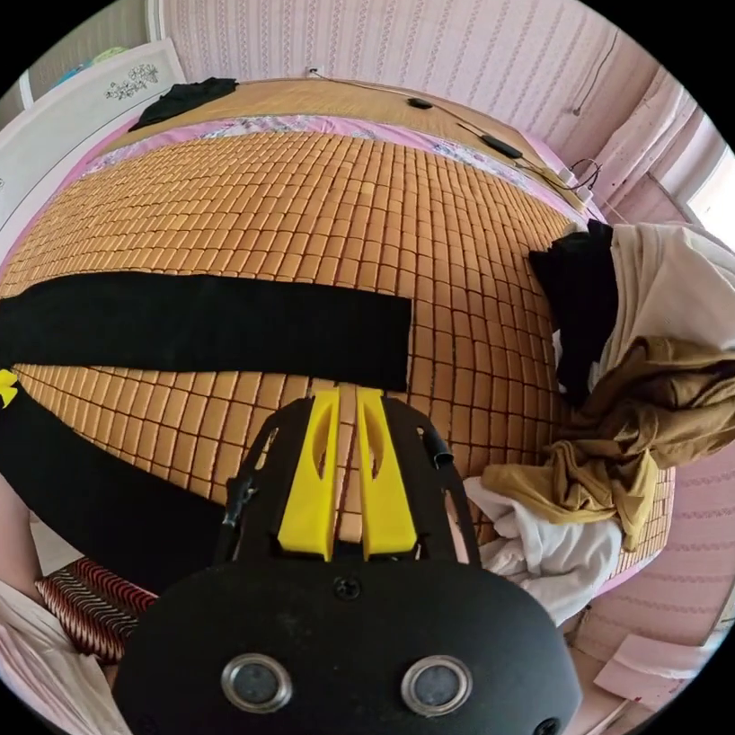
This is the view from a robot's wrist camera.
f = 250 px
<question>What depth would a depth sensor at the camera report for the surface at (534, 266) in cm?</question>
<answer>42.1 cm</answer>
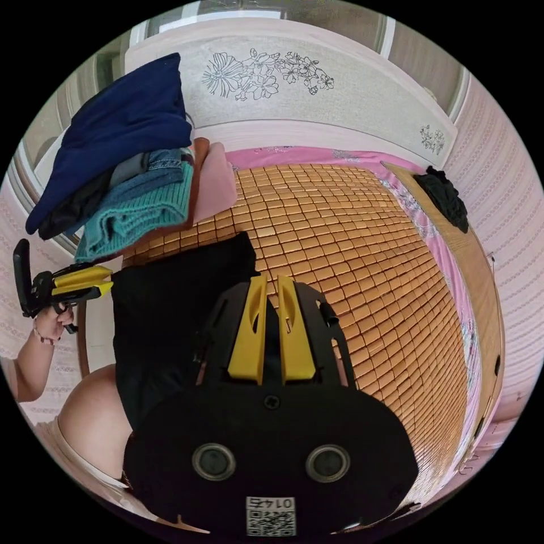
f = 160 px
<question>What depth would a depth sensor at the camera report for the surface at (254, 405) in cm?</question>
<answer>4.4 cm</answer>
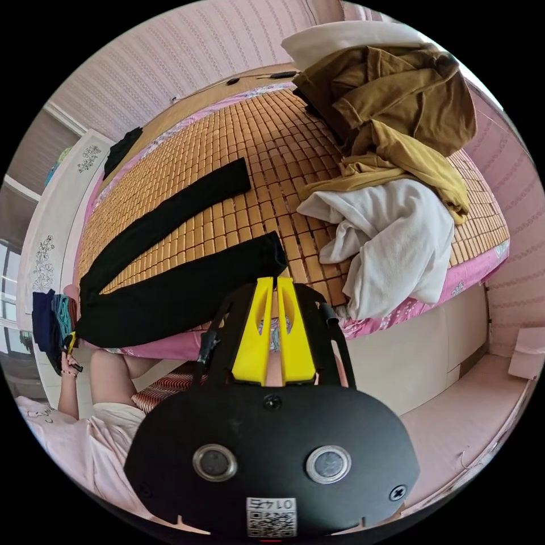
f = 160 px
<question>What depth would a depth sensor at the camera report for the surface at (402, 225) in cm?</question>
<answer>15.9 cm</answer>
